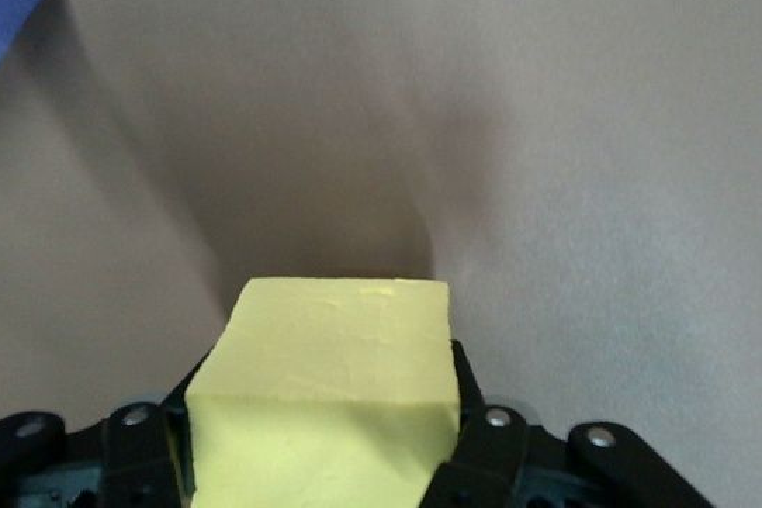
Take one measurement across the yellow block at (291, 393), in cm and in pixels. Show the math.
Physical size ≈ 6.1 cm
Edges: (186, 393), (457, 393)
Apparent size = 457 - 186 = 271 px
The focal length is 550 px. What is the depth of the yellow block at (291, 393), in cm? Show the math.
Depth = focal length · physical size / apparent size = 550 · 6.1 / 271 = 12.4 cm
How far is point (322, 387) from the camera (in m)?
0.123
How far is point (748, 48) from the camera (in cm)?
15.1
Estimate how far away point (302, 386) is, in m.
0.123
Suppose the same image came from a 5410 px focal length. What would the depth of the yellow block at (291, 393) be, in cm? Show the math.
Depth = focal length · physical size / apparent size = 5410 · 6.1 / 271 = 121.8 cm
